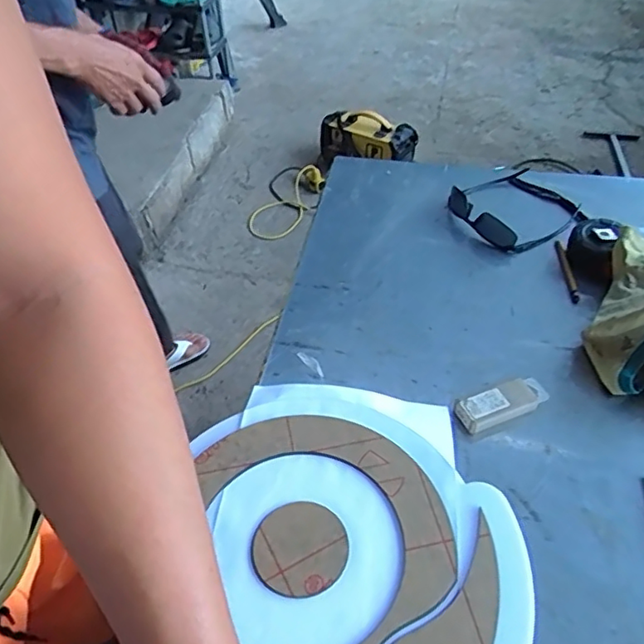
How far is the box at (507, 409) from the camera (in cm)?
59.7
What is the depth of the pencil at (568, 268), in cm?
74.6
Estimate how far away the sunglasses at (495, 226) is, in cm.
82.7
